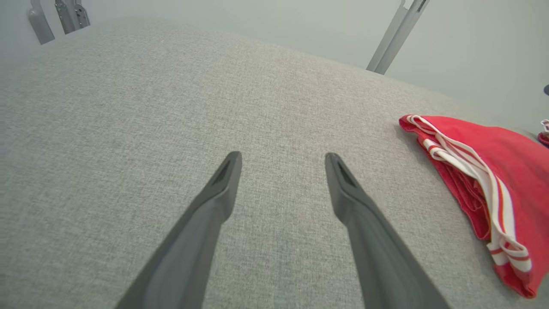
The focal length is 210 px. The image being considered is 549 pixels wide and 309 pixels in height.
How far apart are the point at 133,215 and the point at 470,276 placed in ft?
0.83

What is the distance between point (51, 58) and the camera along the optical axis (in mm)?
225

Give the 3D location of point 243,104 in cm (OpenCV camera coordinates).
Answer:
(-3.3, -4.6, 22.4)

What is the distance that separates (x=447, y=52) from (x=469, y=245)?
2.435 feet

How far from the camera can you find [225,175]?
0.290 ft

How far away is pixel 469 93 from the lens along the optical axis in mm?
738

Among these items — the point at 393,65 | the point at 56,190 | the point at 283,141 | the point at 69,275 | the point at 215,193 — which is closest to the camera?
the point at 215,193

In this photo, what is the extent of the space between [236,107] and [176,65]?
10.6 centimetres

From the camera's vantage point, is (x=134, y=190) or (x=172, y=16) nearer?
(x=134, y=190)

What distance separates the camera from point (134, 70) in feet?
0.75

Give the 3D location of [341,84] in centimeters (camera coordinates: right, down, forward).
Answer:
(10.1, -9.6, 31.5)

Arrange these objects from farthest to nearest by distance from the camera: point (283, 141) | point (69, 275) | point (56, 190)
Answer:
point (283, 141) → point (56, 190) → point (69, 275)

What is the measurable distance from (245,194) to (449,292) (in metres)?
0.17

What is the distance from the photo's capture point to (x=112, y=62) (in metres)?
0.23

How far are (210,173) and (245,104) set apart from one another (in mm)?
93

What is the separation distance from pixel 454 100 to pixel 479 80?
0.47 meters

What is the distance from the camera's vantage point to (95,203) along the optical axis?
0.428 ft

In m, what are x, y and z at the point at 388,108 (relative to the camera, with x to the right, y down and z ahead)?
(0.161, -0.054, 0.291)

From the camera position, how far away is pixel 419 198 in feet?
0.62

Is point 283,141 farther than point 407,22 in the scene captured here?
No

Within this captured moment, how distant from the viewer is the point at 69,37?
27.4cm

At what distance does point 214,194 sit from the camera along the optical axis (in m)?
0.08

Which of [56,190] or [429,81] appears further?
[429,81]
